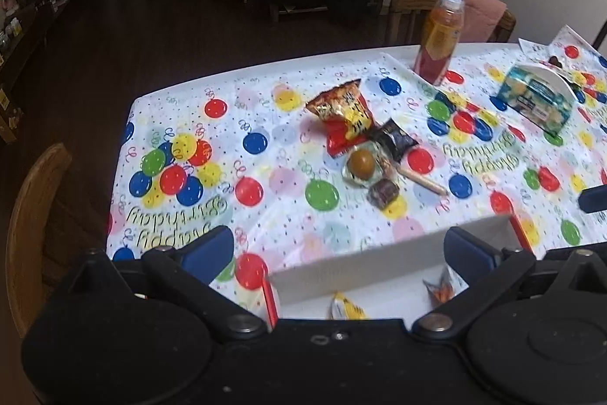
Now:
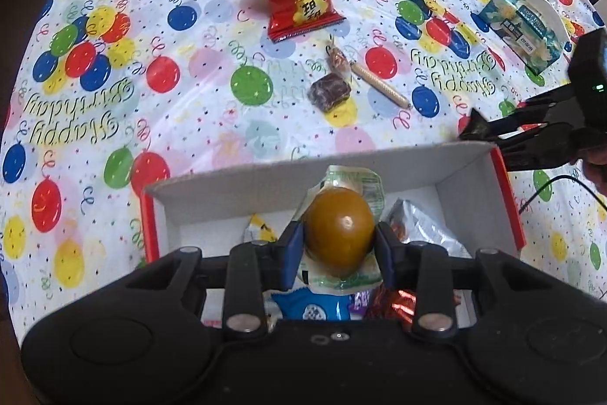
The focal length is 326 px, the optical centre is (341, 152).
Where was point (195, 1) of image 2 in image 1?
[263, 128]
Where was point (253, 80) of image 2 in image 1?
[322, 191]
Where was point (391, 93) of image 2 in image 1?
[432, 185]
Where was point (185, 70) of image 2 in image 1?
[267, 188]
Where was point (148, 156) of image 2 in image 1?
[247, 256]
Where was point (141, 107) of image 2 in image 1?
[235, 218]
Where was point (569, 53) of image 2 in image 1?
[583, 105]
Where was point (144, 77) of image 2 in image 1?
[233, 195]
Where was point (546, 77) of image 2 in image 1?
[564, 136]
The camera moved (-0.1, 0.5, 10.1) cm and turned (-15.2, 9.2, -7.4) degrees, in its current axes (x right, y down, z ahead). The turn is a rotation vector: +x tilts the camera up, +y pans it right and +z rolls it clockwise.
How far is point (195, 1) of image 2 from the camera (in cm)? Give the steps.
In image 1: (263, 128)
Lens distortion: too large to triangulate
Depth by eye ≈ 35.9 cm
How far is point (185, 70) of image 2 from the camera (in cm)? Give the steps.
In image 1: (267, 188)
Lens distortion: too large to triangulate
Depth by eye ≈ 32.0 cm
